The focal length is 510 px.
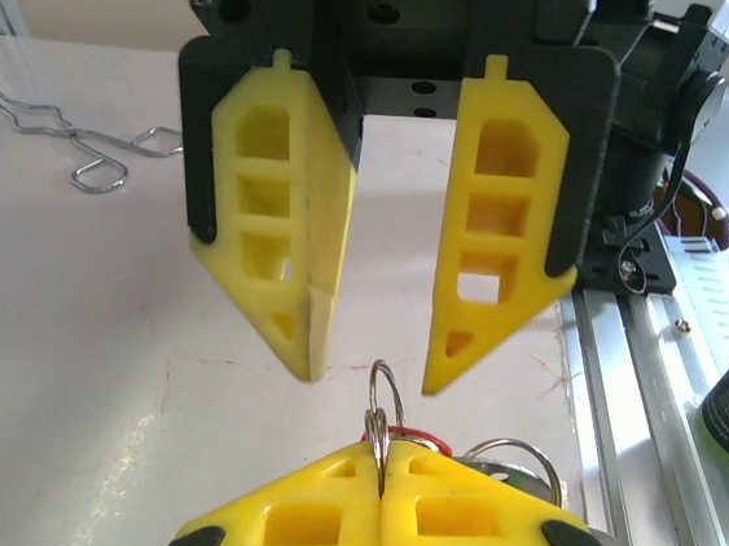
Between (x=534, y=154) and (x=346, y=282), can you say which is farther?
(x=346, y=282)

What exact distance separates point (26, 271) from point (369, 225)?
9.39 inches

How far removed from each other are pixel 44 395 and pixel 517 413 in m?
0.255

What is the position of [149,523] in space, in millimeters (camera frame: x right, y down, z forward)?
(-97, 113, 227)

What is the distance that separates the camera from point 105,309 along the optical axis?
32.1 cm

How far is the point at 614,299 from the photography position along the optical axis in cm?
33.5

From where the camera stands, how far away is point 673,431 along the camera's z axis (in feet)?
0.866

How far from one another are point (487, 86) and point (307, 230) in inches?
1.62

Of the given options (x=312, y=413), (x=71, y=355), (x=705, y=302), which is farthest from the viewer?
(x=705, y=302)

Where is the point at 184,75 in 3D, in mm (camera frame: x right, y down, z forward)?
(-33, -36, 95)

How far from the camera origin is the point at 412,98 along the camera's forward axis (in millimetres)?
135

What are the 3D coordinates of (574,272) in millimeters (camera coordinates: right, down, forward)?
(38, 0, 92)

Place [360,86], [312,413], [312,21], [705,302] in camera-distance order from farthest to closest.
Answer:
[705,302] → [312,413] → [360,86] → [312,21]

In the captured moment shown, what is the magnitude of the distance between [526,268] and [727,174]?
0.480 m

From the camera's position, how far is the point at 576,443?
0.259m

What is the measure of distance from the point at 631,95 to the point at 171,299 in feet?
1.030

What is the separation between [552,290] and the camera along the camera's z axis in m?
0.093

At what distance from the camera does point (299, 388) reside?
0.922 ft

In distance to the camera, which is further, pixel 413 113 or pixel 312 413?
pixel 312 413

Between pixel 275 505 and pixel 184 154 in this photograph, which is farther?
pixel 184 154

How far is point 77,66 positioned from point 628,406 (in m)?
0.656

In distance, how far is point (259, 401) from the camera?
275 mm

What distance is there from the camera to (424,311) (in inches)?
12.79
